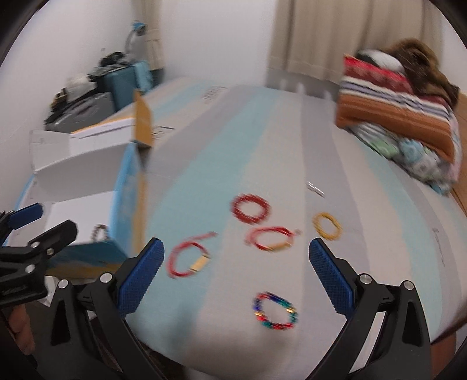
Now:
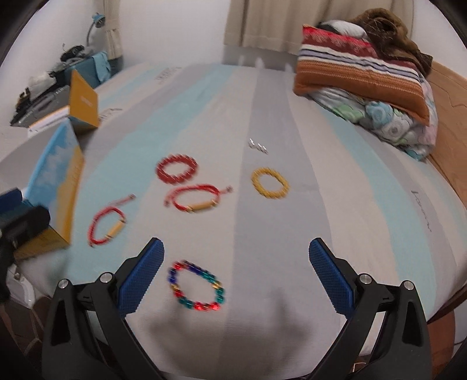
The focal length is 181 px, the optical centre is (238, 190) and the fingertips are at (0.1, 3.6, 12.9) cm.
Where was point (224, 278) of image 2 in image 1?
[297, 304]
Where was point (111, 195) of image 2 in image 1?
[188, 228]
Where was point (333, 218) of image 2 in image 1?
[372, 257]
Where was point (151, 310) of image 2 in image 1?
[240, 332]
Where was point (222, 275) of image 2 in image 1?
[295, 302]
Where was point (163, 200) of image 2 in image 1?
[244, 239]
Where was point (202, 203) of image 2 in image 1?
[278, 244]
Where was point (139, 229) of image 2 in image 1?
[225, 265]
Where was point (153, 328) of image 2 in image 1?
[241, 346]
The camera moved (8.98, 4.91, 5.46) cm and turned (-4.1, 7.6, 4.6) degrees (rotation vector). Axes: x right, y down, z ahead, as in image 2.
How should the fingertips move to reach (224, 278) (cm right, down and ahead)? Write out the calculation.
Match in image 1: (297, 304)
Lens distortion: too large to triangulate
Depth ~ 19.7 cm
Right of the camera ~ -1.6 cm
Down from the camera ~ 10.4 cm
Offset = (right, down, depth) - fingertips = (-1.6, 10.4, 19.7) - (0.1, 3.6, 12.9) = (-1.7, 6.8, 6.8) cm
If I closed now, would that point be between the fingertips? no
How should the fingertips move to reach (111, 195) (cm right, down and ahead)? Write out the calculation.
Match in image 1: (188, 228)
Lens distortion: too large to triangulate
Depth ~ 25.4 cm
Right of the camera ~ -21.8 cm
Down from the camera ~ 0.8 cm
Offset = (right, down, depth) - fingertips = (-21.8, 0.8, 25.4) - (0.1, 3.6, 12.9) = (-21.9, -2.8, 12.5) cm
If I closed now, would that point be between the fingertips? no
